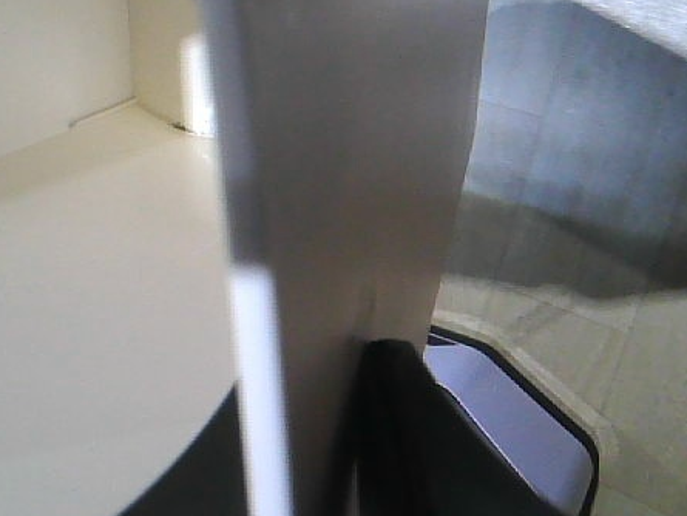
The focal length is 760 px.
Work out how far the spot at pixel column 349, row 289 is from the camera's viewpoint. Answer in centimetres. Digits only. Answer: 13.5
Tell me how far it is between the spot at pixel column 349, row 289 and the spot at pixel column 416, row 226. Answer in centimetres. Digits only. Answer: 8.0
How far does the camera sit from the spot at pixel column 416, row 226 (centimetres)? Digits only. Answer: 21.1
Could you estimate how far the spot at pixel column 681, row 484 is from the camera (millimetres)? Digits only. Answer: 795
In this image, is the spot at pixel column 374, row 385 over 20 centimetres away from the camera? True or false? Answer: False
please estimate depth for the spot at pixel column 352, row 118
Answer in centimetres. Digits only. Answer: 12.7
